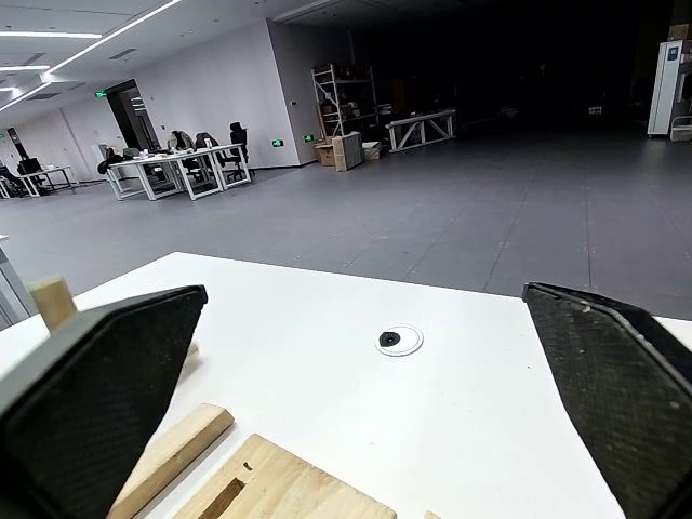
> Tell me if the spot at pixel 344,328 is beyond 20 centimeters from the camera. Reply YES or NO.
YES
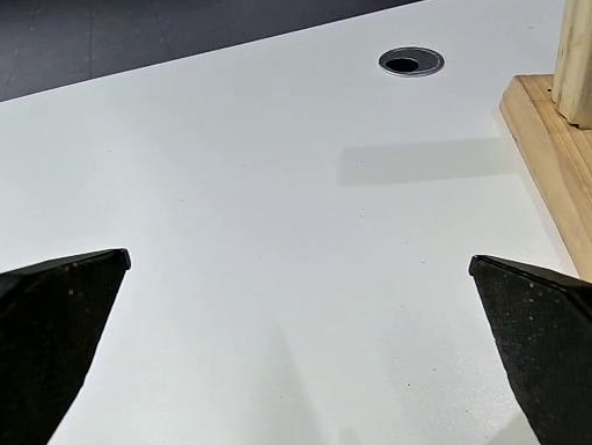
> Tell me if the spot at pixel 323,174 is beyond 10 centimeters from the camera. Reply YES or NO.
YES
